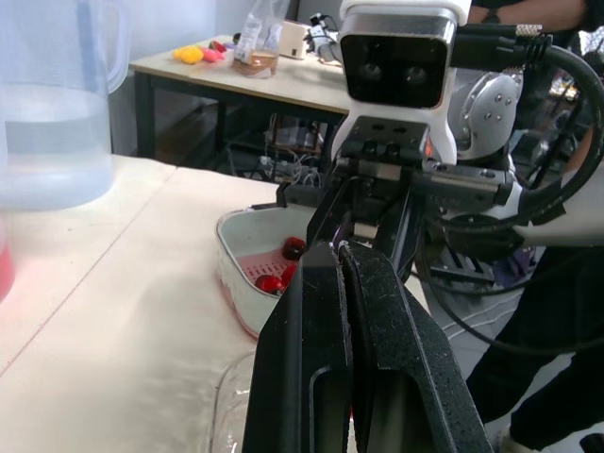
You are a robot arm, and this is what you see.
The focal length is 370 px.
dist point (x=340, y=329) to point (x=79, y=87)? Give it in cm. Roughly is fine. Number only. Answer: 53
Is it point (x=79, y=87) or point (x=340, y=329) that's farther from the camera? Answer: point (x=79, y=87)
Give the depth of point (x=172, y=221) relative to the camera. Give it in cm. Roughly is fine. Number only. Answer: 51
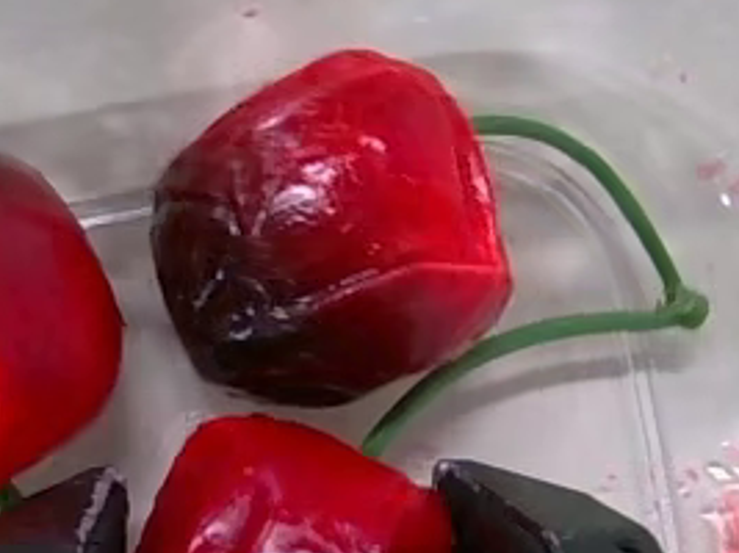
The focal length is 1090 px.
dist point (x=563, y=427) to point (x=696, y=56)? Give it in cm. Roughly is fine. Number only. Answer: 4
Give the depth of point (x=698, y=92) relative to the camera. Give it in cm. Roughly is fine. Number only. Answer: 13
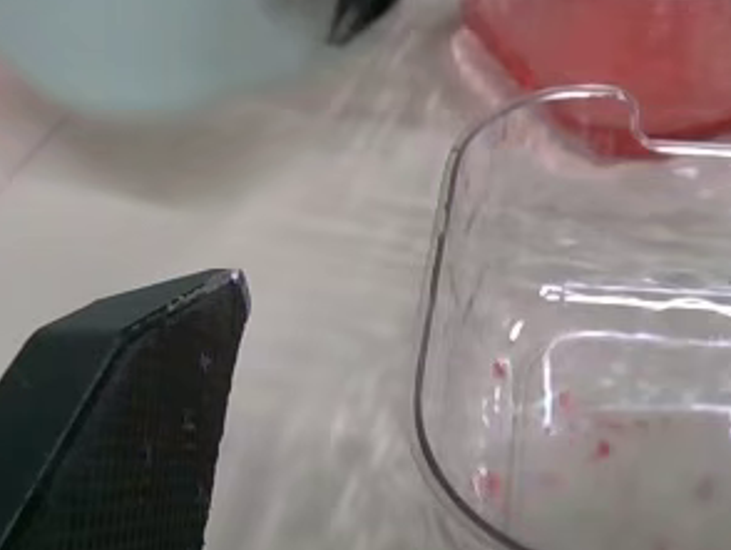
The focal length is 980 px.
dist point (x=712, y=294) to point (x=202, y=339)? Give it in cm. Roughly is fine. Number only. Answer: 25
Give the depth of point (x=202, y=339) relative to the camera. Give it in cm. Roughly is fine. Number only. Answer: 9
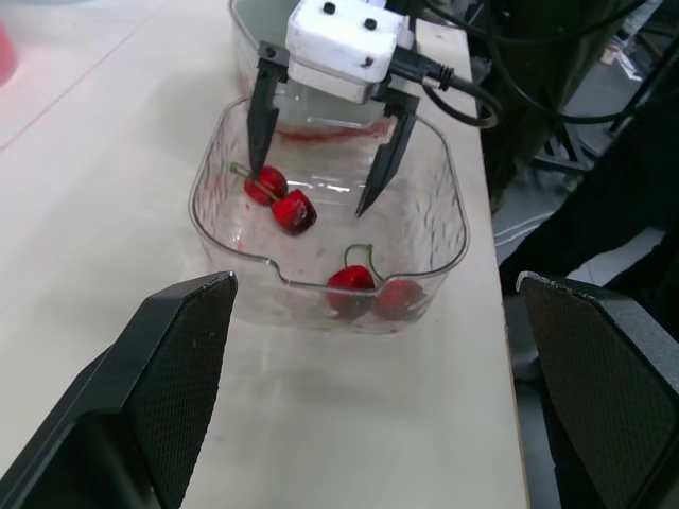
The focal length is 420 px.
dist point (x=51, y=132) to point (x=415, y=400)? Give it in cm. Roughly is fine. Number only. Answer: 35
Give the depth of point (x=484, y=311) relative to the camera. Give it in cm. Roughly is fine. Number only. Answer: 29
